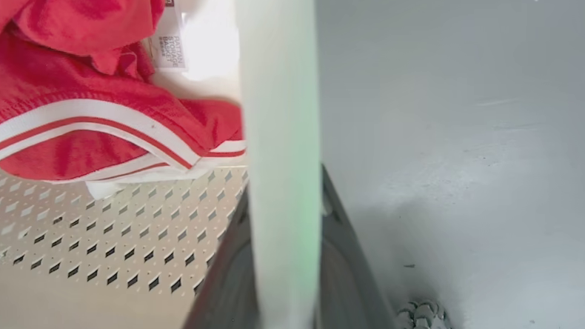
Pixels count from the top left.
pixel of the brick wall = Not in this picture
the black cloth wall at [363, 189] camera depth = Not found
